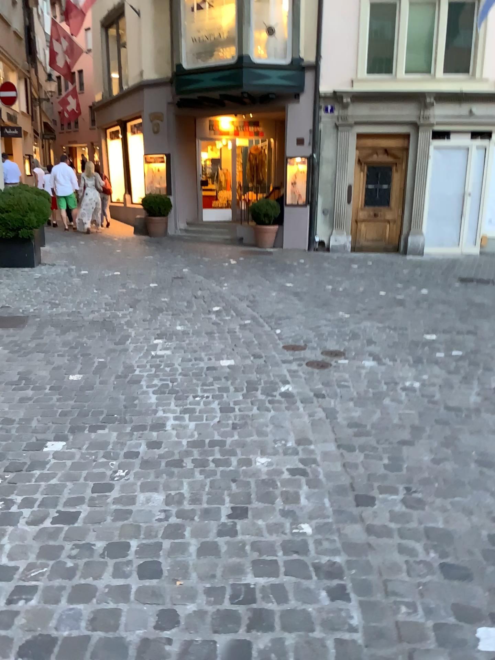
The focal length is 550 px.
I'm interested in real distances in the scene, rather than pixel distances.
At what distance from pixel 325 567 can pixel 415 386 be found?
1930mm

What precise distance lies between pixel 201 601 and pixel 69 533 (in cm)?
62

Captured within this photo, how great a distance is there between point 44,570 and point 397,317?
12.6 ft

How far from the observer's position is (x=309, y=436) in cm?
294

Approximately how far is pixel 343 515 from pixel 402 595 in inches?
18.0

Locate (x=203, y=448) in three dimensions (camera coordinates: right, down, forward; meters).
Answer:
(-0.22, 0.64, 2.76)

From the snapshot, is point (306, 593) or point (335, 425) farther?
point (335, 425)

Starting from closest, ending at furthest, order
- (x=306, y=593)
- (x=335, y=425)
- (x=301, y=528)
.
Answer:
(x=306, y=593) < (x=301, y=528) < (x=335, y=425)

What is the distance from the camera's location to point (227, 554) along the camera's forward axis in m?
1.96

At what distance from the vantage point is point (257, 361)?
4.16 metres

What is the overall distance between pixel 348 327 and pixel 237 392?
1.62 meters

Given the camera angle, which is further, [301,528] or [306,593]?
[301,528]

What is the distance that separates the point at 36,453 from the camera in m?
2.66

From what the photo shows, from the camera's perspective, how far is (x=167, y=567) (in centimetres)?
189

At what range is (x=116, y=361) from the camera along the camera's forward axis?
4105 mm

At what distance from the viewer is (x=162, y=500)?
229 centimetres

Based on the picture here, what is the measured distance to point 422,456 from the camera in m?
2.72

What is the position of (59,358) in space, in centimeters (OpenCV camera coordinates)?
(-141, 27, 412)

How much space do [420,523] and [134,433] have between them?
1506 mm

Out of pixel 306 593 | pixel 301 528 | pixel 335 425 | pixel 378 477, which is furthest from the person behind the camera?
pixel 335 425

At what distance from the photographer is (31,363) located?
13.0 ft

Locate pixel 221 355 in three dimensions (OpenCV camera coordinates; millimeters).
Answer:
(-193, 258, 4273)

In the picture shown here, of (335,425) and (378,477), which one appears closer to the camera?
(378,477)
